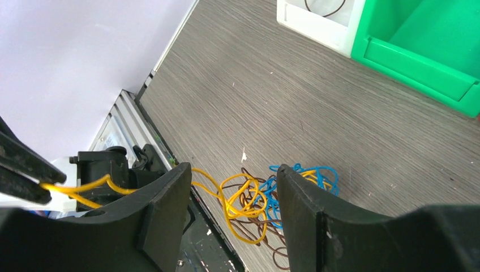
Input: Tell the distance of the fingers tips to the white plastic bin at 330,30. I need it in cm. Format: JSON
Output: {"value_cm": 21.1}
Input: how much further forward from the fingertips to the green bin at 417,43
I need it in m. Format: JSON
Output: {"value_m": 0.152}
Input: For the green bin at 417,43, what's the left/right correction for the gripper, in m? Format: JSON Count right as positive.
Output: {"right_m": 0.189}
